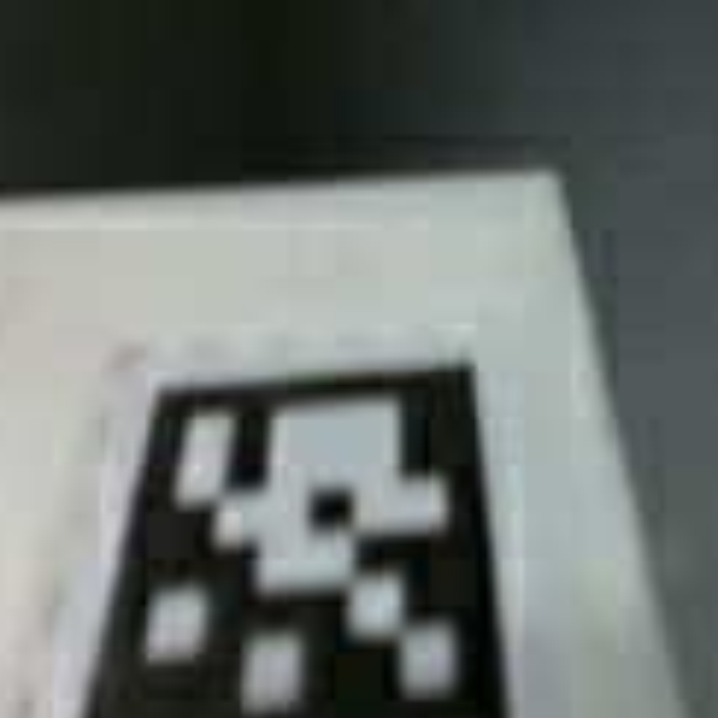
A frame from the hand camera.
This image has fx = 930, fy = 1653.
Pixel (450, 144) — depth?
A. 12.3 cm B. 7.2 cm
A
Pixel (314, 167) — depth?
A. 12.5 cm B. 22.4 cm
A
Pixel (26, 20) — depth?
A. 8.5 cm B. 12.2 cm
B
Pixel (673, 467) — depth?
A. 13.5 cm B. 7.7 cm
A
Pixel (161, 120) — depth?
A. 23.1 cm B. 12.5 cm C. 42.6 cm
B
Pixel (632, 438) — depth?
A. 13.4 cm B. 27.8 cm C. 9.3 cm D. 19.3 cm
A
